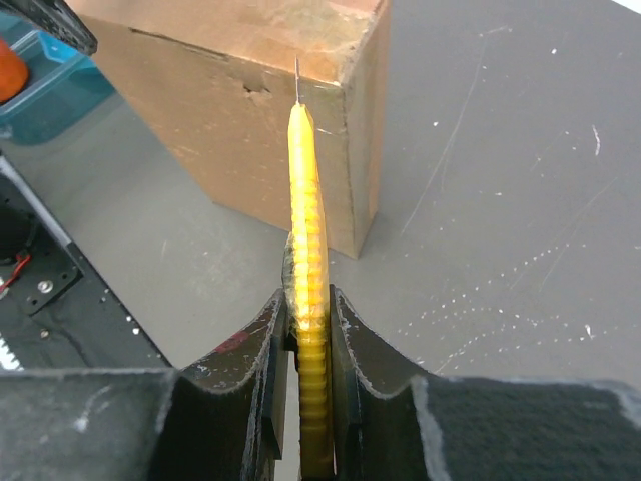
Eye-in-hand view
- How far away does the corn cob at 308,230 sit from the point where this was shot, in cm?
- 11.2cm.
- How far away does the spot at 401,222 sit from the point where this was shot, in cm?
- 43.0cm.
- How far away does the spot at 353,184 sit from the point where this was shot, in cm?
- 27.3cm.
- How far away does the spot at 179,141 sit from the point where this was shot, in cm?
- 32.6cm.
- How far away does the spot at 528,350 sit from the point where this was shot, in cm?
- 37.2cm.
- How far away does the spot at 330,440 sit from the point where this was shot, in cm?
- 10.6cm.
